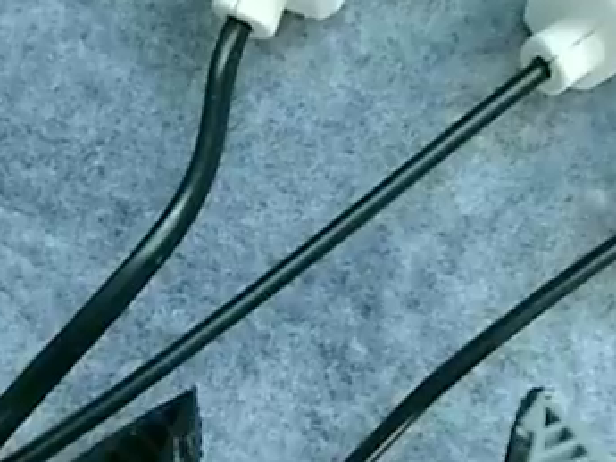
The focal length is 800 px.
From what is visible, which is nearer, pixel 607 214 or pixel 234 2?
pixel 234 2

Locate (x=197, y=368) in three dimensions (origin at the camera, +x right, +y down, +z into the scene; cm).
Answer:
(-1.9, 2.3, 13.5)

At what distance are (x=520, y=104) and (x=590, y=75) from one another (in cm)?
1.5

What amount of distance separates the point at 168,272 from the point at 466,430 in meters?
0.06

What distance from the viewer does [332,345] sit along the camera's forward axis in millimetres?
138

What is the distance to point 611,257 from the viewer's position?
0.13 metres

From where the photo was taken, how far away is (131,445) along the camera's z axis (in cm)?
11.0

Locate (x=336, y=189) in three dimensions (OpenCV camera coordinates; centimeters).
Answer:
(0.5, -0.7, 13.9)

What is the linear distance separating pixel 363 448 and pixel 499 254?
4.1 centimetres

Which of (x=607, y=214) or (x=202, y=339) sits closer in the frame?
(x=202, y=339)

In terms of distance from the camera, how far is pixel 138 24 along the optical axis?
13.5cm

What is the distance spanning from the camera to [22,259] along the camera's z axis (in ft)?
0.43

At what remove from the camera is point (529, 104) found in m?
0.14

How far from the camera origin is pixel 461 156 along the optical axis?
0.14 meters

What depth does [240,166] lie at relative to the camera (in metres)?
0.14

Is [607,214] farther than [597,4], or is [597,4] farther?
[607,214]
